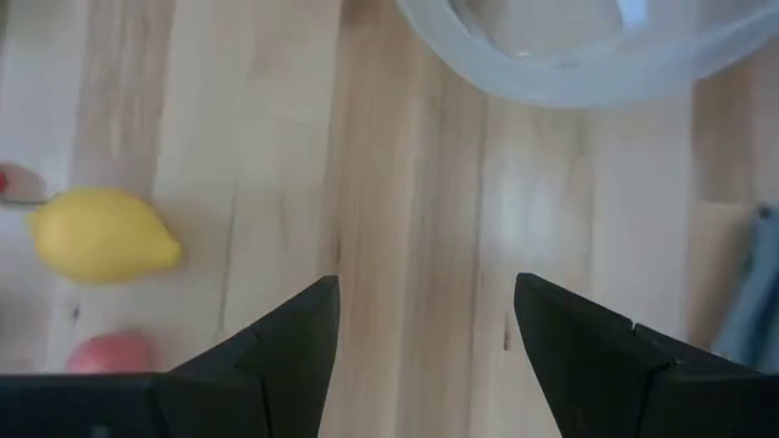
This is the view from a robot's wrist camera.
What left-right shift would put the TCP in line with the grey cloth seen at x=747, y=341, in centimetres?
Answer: Right 14.6 cm.
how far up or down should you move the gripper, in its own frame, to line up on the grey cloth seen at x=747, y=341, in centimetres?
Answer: Down 5.4 cm.
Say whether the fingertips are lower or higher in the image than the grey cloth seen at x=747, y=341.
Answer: Higher.
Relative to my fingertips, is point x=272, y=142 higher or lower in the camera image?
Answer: Higher.
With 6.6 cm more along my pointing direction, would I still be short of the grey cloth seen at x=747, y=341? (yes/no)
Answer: No.
